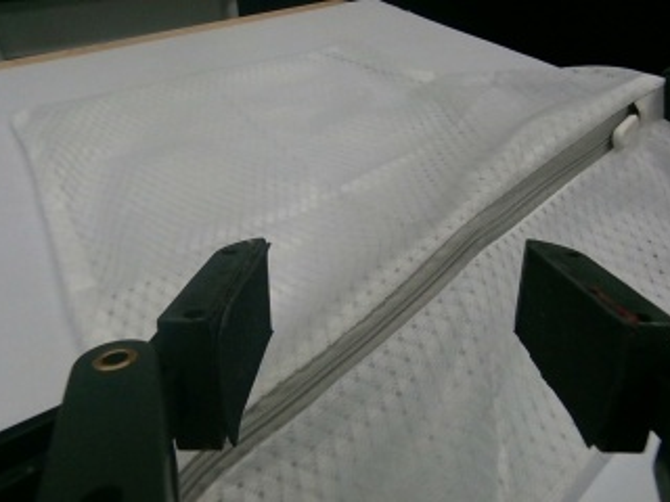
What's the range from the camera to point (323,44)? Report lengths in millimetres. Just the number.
441
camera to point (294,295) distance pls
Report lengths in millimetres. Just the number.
208
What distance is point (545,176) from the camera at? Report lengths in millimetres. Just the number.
206
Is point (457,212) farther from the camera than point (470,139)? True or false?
False
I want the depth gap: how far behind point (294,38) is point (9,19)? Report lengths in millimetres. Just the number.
879
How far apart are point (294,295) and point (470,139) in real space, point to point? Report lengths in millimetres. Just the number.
172
